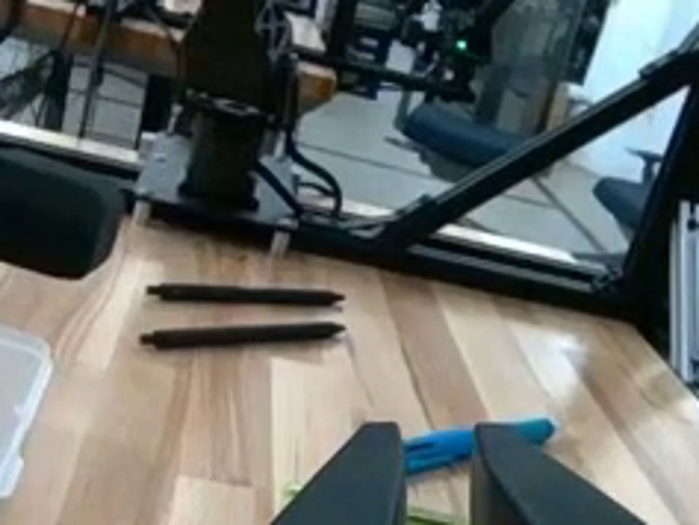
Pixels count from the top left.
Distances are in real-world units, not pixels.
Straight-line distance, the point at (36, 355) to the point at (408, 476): 18.9 centimetres.
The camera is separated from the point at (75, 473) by 41.0 centimetres.
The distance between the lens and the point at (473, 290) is 77.9 centimetres.
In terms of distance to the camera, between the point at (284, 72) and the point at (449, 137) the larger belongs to the point at (449, 137).
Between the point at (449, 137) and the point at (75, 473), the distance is 270.2 centimetres.
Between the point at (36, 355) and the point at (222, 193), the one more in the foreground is the point at (36, 355).
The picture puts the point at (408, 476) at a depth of 47.7 centimetres.
